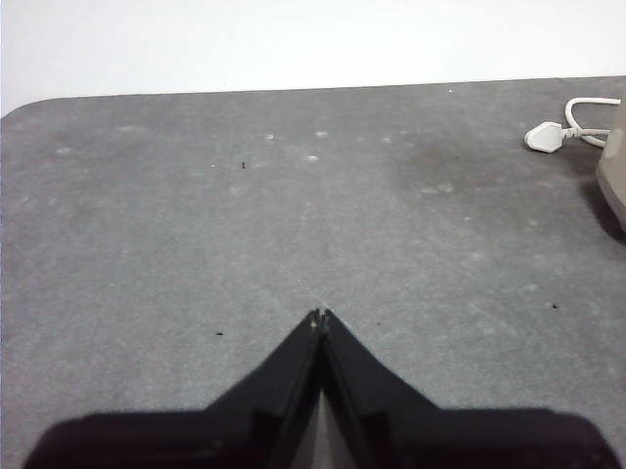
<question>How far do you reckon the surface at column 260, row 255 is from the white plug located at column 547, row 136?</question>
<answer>about 13.9 inches</answer>
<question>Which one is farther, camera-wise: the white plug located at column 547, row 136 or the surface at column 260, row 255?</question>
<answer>the white plug located at column 547, row 136</answer>
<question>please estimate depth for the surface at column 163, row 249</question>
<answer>about 13.9 inches</answer>
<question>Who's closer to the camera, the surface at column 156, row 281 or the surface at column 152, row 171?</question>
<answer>the surface at column 156, row 281</answer>
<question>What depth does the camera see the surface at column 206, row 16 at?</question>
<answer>about 25.2 inches</answer>
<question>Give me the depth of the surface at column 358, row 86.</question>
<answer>about 28.2 inches</answer>
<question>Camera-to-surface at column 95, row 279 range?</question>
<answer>about 12.8 inches</answer>
